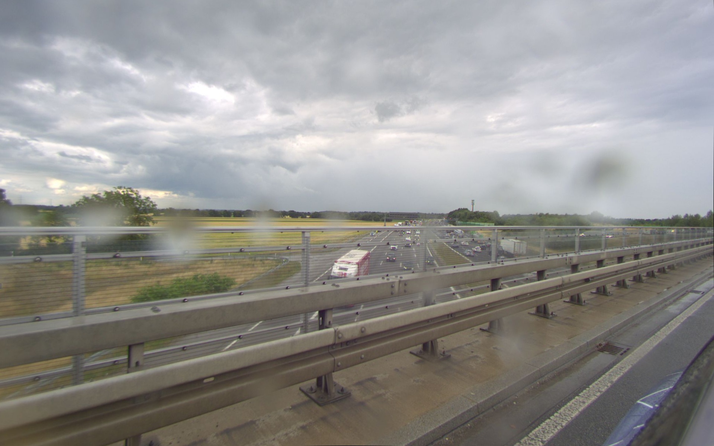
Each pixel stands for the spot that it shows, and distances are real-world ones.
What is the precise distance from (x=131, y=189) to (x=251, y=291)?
48.7 meters

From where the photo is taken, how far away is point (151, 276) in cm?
5499

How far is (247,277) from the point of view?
169 ft

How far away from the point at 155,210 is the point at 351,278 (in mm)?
56394

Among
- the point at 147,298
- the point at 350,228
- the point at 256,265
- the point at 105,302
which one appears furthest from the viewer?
the point at 256,265

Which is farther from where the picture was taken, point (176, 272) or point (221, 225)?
point (176, 272)

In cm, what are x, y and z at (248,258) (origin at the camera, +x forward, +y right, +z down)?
(6997, -1969, 722)

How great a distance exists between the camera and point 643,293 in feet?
23.5

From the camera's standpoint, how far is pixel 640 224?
1258 centimetres

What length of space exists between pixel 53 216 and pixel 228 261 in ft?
115

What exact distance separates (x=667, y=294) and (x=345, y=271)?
30.2 m

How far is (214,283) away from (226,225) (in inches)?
1587

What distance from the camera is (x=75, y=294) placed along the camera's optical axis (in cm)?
4262

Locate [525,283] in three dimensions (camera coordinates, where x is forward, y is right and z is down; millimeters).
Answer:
(7533, 3540, 1277)

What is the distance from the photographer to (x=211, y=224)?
3350 millimetres

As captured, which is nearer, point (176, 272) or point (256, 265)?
point (176, 272)

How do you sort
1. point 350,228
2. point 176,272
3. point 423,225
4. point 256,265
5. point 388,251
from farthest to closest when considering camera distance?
1. point 256,265
2. point 176,272
3. point 423,225
4. point 388,251
5. point 350,228

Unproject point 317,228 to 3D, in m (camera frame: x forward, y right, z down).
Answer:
(4.05, -0.38, 0.10)

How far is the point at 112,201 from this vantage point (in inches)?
2752

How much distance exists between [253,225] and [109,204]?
8816cm

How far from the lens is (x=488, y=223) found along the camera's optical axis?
6.23 meters

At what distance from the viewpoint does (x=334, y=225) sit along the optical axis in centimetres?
417

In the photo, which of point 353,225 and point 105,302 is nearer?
point 353,225
